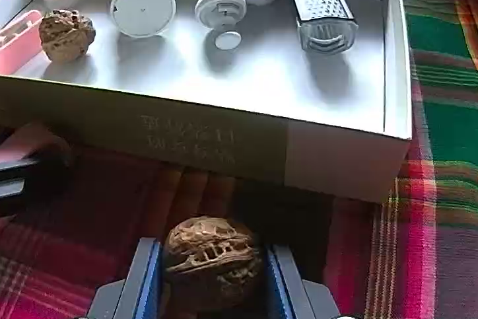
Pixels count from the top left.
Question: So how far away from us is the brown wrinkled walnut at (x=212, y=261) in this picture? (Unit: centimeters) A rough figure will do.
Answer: Roughly 11 centimeters

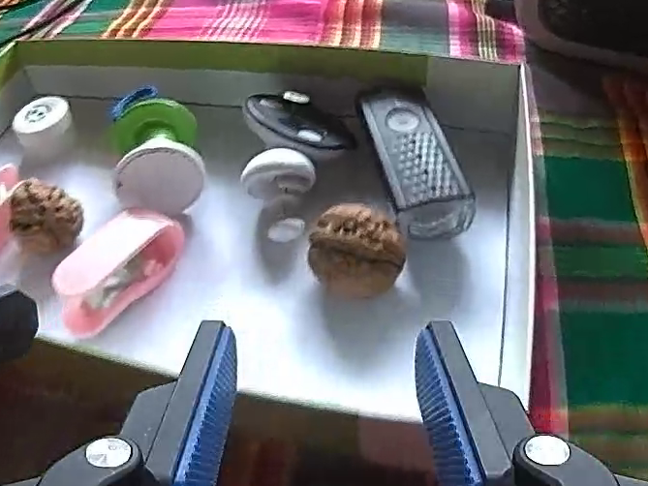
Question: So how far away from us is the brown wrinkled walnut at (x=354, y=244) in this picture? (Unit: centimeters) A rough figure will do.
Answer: Roughly 17 centimeters

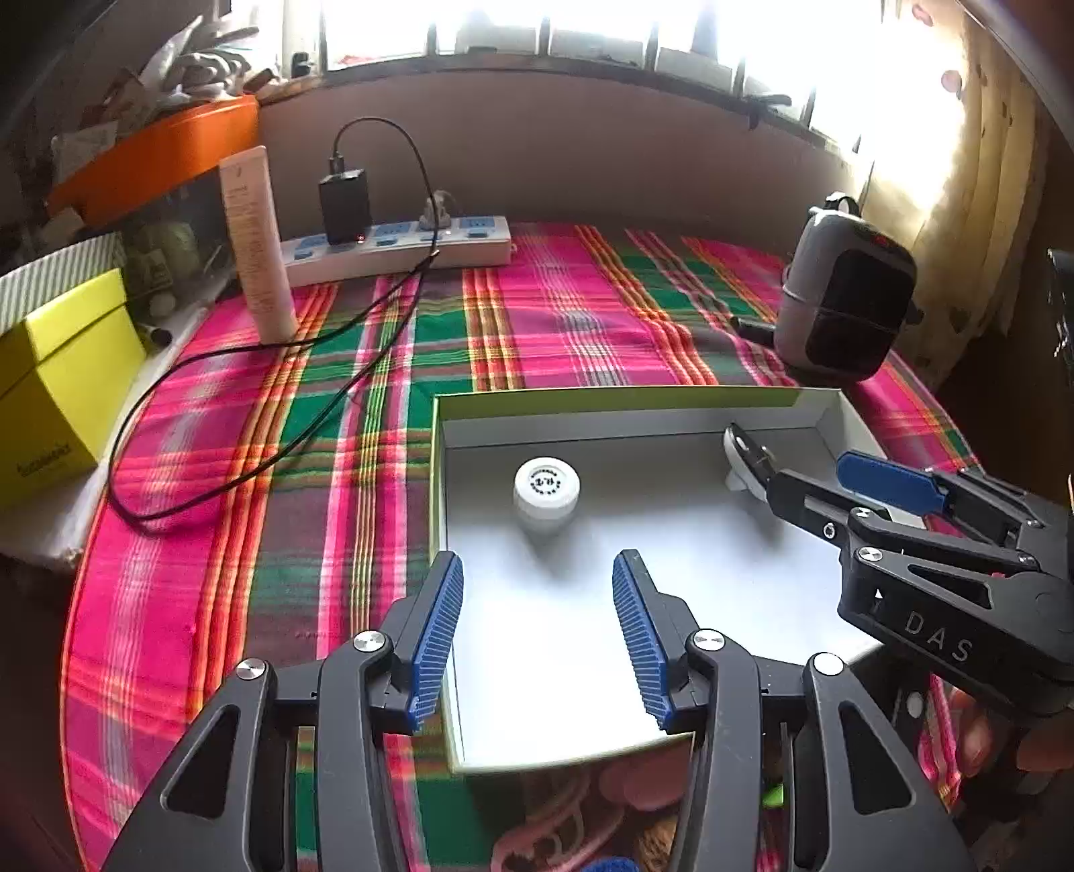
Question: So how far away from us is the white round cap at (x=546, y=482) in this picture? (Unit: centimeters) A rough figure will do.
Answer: Roughly 17 centimeters

